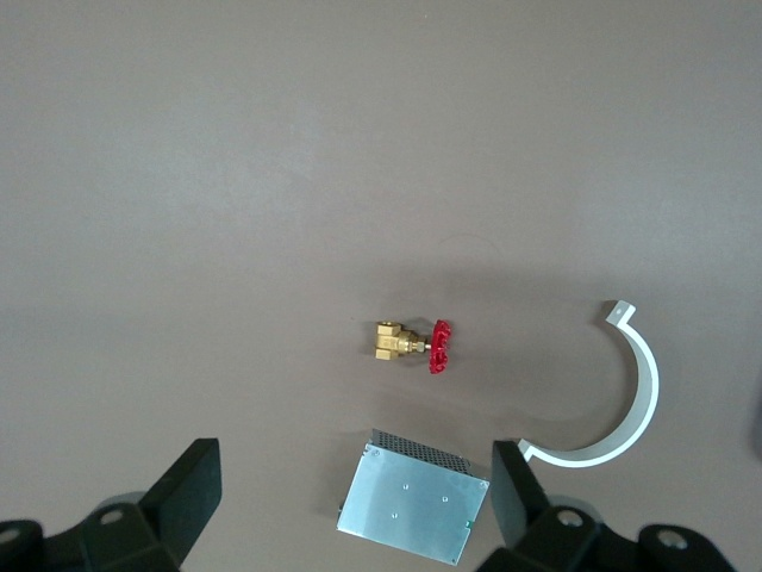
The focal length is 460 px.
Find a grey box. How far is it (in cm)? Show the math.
Position in the image: (413, 501)
Edge pixels: (354, 479), (475, 518)
Span in pixels = sqrt((475 - 354)**2 + (518 - 479)**2) = 127 px
Actual span ~ 12.8 cm
Depth = focal length * actual span / span in pixels = 460 * 12.8 / 127 = 46.4 cm
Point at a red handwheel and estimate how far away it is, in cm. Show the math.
Position in the image: (437, 358)
Edge pixels: (436, 373), (443, 320)
Span in pixels = sqrt((443 - 436)**2 + (373 - 320)**2) = 53 px
Actual span ~ 5.0 cm
Depth = focal length * actual span / span in pixels = 460 * 5.0 / 53 = 43.4 cm
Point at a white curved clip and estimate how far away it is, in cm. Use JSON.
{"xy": [620, 440], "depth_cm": 47.3}
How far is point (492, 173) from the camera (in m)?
0.455
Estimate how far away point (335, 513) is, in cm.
50.0
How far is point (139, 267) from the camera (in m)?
0.464
